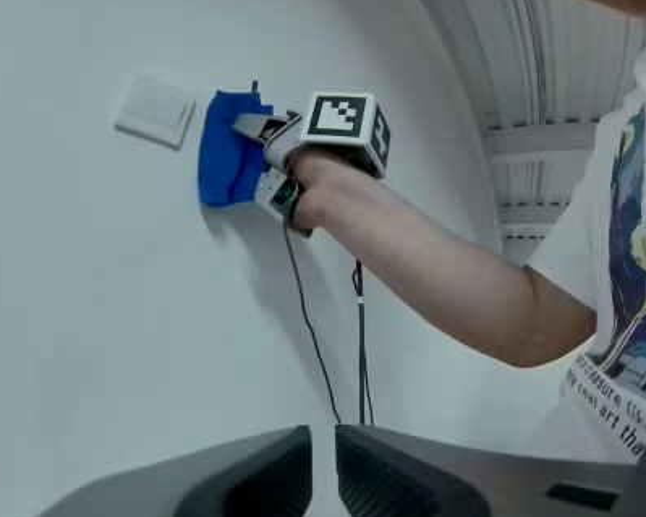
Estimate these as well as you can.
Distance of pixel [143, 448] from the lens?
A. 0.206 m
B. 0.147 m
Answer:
A
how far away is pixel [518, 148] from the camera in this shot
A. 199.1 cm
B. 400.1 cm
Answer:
A
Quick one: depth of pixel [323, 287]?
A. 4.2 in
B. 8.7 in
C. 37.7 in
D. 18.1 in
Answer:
D
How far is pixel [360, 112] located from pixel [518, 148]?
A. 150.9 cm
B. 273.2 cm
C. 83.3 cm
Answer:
B
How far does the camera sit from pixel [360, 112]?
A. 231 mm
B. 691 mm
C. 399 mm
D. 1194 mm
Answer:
A
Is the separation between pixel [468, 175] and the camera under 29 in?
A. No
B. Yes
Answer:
A
